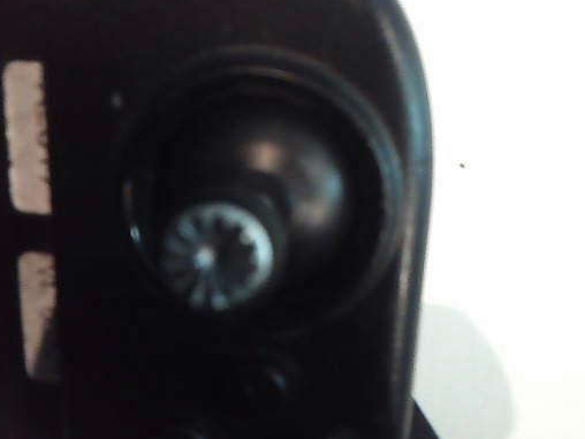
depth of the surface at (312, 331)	6.6cm.
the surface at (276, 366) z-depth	6.7cm.
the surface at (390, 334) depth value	6.7cm.
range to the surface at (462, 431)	11.5cm.
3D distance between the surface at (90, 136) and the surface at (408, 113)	3.7cm.
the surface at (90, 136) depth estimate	6.3cm.
